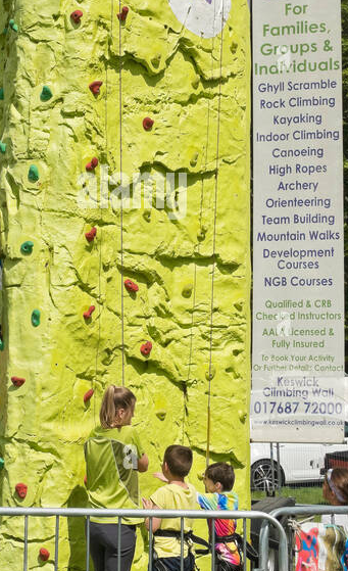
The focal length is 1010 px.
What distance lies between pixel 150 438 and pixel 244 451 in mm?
936

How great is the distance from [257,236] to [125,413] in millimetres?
3346

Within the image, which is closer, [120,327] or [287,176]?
[120,327]

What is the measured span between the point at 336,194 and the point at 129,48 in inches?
105

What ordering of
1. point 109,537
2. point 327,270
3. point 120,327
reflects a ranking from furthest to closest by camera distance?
1. point 327,270
2. point 120,327
3. point 109,537

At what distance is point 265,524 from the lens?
5.07 metres

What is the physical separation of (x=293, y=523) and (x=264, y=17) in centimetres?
606

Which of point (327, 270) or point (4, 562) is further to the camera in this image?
point (327, 270)

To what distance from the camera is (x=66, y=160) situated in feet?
26.1

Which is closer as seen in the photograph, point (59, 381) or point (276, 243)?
point (59, 381)

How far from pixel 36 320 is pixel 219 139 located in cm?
243

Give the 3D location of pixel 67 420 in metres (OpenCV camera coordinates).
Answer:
(-0.83, 1.05, 7.91)

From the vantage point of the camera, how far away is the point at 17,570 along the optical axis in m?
7.58

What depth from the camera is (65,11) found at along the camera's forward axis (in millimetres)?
8013

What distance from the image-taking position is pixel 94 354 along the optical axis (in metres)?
8.15

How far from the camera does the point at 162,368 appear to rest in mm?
8638

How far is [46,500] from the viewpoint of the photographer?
25.4 ft

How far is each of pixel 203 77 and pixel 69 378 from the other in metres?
2.89

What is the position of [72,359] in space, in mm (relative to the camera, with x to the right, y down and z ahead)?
(-797, 577, 7973)

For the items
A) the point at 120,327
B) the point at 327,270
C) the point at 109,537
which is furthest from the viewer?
the point at 327,270

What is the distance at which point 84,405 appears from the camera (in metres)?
8.05

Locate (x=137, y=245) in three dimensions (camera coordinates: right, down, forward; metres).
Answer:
(-0.31, -0.33, 8.44)

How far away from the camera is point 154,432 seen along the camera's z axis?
856 centimetres
